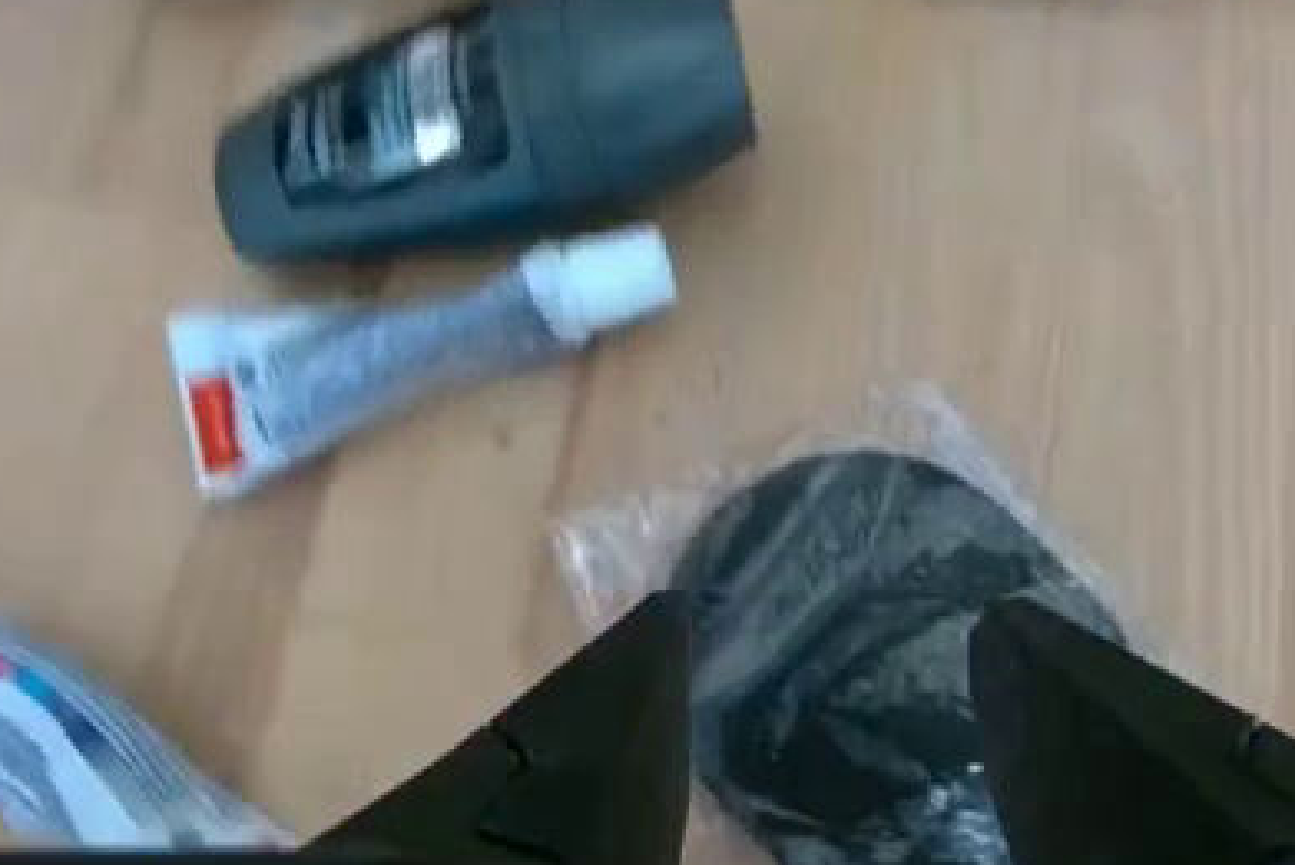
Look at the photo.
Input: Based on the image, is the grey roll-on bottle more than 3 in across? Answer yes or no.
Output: no
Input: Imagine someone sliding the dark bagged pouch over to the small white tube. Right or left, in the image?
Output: left
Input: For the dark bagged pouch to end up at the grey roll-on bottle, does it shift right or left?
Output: left
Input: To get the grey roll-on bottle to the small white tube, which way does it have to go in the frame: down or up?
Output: down
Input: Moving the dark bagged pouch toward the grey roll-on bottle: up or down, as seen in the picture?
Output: up
